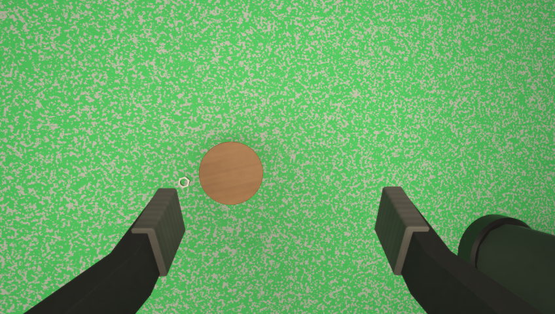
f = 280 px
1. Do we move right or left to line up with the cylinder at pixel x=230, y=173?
Left.
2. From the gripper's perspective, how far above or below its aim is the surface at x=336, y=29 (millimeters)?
Offset is 48 millimeters up.
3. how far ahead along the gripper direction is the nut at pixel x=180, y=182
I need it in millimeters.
Something like 137 millimeters.
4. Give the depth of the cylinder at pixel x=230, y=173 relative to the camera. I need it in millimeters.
200 millimeters or so.
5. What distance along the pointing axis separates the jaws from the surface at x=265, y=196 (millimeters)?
Estimated 143 millimeters.
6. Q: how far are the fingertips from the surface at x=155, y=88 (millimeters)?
212 millimeters, roughly.
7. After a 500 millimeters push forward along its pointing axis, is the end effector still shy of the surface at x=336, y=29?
No
